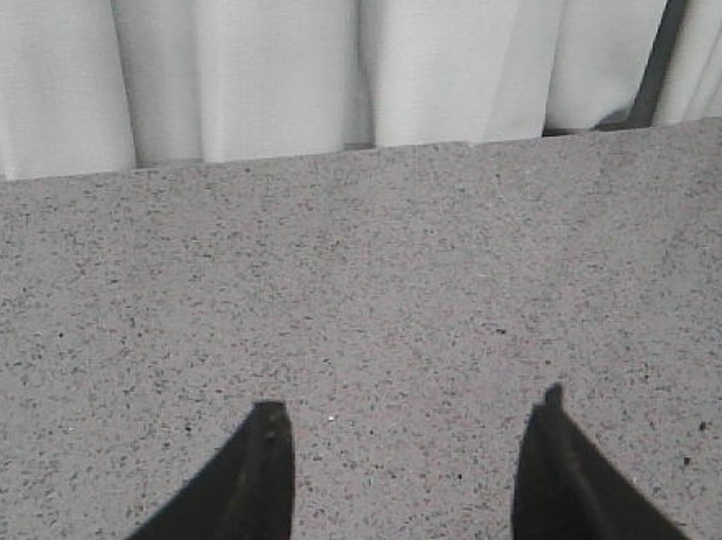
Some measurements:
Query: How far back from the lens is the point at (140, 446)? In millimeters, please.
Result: 366 mm
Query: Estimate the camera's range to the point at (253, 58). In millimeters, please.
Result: 457 mm
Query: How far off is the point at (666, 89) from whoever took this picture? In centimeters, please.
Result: 61.4 cm
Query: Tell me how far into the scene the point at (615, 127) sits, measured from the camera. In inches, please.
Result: 25.3 in
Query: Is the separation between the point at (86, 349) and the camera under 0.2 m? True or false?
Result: false
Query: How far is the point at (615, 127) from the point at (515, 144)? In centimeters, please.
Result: 13.6 cm
